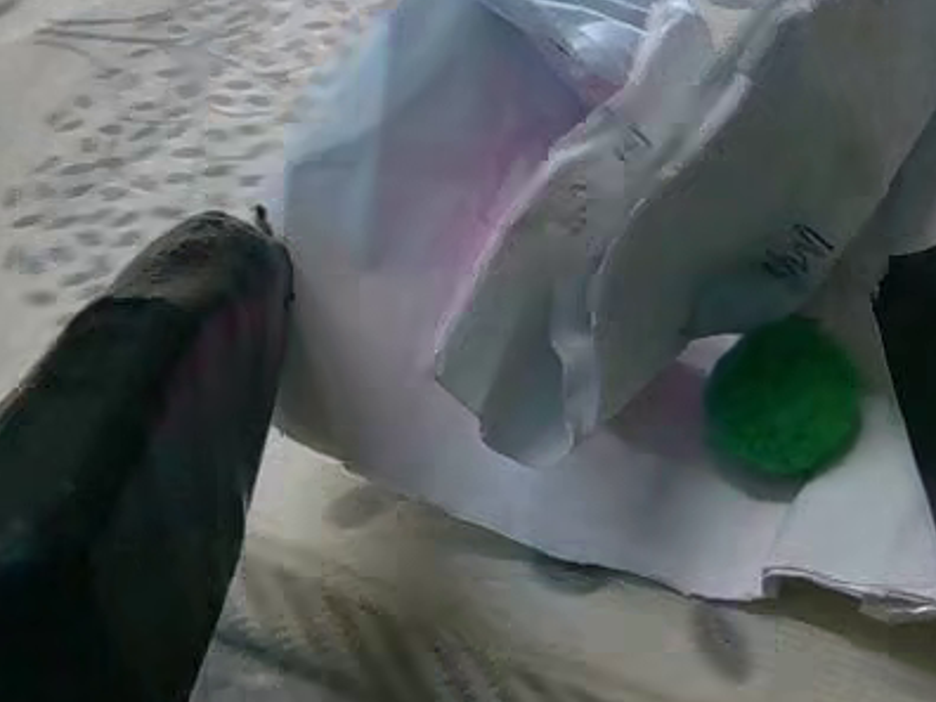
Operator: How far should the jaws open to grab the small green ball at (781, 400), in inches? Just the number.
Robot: 0.7
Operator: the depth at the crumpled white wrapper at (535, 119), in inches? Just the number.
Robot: 4.2
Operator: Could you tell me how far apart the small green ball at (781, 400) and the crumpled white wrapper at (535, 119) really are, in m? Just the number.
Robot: 0.040
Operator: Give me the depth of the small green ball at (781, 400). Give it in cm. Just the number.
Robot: 9.9
